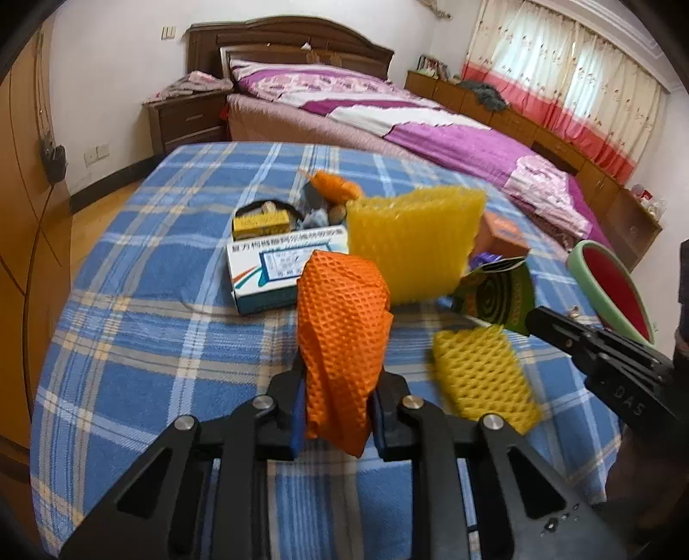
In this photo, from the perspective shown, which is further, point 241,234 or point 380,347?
point 241,234

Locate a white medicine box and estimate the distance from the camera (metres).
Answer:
[276, 267], 0.158 metres

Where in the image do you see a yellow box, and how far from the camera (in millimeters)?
[259, 224], 173 millimeters

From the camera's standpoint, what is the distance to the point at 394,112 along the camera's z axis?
1.054 meters

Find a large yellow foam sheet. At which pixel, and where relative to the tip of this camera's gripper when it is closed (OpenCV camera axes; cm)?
[409,246], offset (3.6, -5.5, 0.6)

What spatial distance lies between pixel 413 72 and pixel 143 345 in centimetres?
362.5

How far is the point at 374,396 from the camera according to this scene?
0.274ft

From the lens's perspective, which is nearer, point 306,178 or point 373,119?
point 306,178

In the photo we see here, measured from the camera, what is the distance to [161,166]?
268 mm

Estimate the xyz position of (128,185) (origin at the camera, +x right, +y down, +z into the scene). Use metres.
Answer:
(-1.366, -0.638, 1.197)

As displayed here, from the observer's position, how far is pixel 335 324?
0.306 ft

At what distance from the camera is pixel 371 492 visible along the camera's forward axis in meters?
0.099

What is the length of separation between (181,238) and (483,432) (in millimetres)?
230

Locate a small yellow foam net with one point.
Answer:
(482,379)

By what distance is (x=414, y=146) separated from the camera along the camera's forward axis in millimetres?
748

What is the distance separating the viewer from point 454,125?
3.961 ft

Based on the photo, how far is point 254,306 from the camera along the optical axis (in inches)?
5.95

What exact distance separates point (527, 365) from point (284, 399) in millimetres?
186

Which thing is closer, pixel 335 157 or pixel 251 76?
pixel 335 157

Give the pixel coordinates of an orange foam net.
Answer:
(340, 340)

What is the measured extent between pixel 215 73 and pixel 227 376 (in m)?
1.825

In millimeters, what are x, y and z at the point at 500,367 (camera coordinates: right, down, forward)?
(100, 52, 139)
